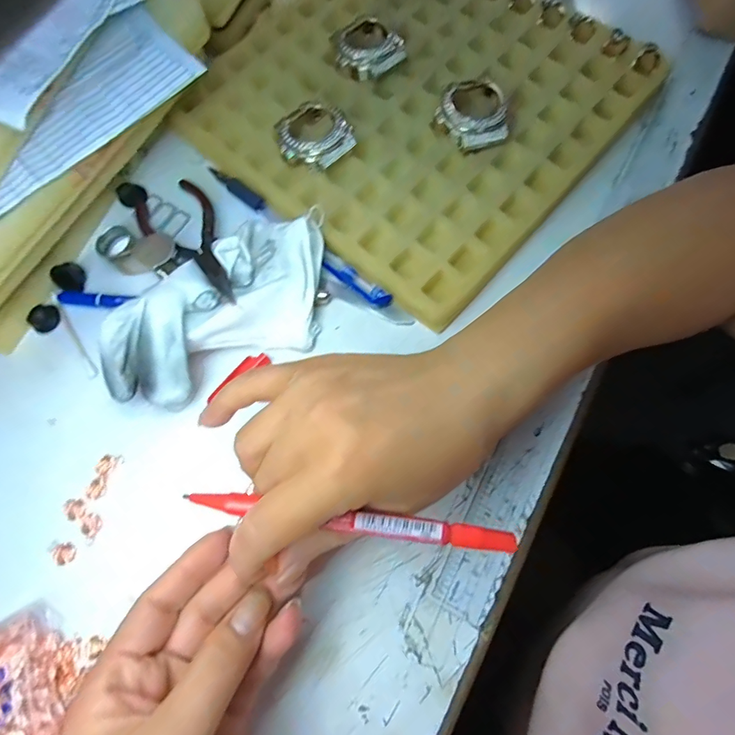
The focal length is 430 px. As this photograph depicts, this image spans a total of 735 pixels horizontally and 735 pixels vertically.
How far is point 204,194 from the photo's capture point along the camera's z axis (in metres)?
0.296

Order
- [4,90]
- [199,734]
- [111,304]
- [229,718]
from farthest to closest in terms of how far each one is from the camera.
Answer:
1. [111,304]
2. [4,90]
3. [229,718]
4. [199,734]

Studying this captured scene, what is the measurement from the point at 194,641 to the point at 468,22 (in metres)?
0.419

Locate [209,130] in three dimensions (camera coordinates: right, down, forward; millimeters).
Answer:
(-108, -163, 297)

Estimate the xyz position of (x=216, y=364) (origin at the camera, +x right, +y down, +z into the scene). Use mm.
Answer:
(-92, -2, 262)

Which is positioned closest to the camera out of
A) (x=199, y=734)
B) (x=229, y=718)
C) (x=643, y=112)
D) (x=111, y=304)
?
(x=199, y=734)

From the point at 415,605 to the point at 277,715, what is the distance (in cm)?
8.0

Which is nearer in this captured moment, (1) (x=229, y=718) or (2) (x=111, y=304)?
(1) (x=229, y=718)

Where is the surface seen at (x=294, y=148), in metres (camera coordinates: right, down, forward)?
(-0.046, -0.139, 0.274)

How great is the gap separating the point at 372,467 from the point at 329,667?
0.401 feet

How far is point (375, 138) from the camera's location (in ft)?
0.958

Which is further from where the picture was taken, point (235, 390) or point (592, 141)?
point (592, 141)

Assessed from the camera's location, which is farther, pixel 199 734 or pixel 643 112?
pixel 643 112

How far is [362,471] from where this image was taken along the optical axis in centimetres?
15.5

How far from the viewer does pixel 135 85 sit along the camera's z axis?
0.781 ft

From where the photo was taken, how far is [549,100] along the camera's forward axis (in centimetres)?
29.2

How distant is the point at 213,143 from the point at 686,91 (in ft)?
1.075

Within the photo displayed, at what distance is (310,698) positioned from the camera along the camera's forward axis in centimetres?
20.5

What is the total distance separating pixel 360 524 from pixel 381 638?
0.273 feet

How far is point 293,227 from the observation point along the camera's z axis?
10.00 inches

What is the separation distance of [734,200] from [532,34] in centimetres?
18.6

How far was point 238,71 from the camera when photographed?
31.1 cm

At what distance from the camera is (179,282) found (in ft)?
0.829
